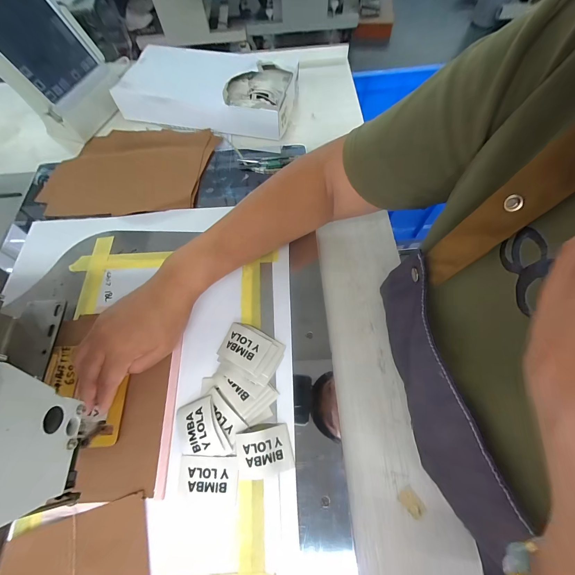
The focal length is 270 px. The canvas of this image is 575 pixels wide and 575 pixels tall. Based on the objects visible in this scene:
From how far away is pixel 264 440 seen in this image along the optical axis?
0.271 m

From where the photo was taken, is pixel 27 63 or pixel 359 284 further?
pixel 27 63

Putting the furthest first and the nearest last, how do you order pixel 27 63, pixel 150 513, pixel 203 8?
1. pixel 203 8
2. pixel 27 63
3. pixel 150 513

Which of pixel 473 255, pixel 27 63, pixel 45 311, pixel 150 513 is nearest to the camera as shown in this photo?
pixel 473 255

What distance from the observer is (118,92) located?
475 mm

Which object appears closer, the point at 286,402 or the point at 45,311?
the point at 286,402

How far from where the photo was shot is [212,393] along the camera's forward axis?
29.6cm

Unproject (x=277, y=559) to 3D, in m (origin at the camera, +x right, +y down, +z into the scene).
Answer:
(-0.009, 0.243, 0.245)

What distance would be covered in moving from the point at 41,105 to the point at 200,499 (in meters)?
0.636

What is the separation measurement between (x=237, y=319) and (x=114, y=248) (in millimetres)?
207

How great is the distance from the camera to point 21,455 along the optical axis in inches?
6.76

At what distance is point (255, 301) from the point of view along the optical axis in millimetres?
349

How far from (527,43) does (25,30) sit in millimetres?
670

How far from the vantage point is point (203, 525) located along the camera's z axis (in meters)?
0.251

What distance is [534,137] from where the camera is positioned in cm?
16.6

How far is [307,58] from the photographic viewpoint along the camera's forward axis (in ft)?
1.954

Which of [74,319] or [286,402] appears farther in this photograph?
[74,319]

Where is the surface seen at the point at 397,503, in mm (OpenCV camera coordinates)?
(109, 213, 271)

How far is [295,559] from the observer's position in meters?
0.247

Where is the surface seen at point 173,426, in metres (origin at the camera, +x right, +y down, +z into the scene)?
(-0.120, 0.147, 0.289)

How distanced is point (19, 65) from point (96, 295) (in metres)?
0.403

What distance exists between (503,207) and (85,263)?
464 mm

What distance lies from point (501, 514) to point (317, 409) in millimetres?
470
